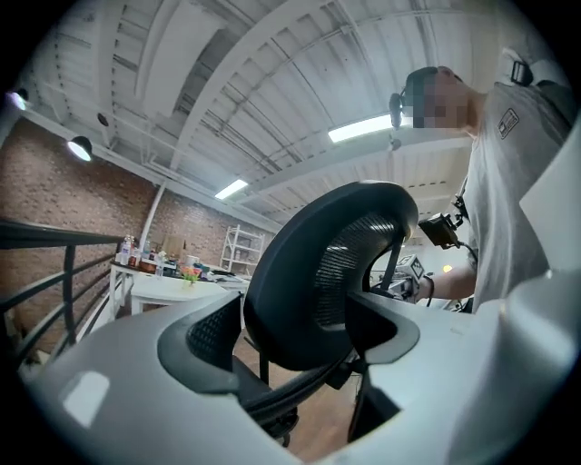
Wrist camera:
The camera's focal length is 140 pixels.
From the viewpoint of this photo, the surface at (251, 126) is 5.8 feet away.
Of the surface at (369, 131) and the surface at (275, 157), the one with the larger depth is the surface at (275, 157).
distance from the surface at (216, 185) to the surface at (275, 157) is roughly 7.4 feet
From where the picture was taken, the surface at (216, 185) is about 11.9 feet away.
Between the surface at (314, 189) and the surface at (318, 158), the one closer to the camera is the surface at (318, 158).
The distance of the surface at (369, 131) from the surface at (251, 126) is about 5.5 feet.
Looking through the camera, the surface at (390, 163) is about 6.7 feet away.
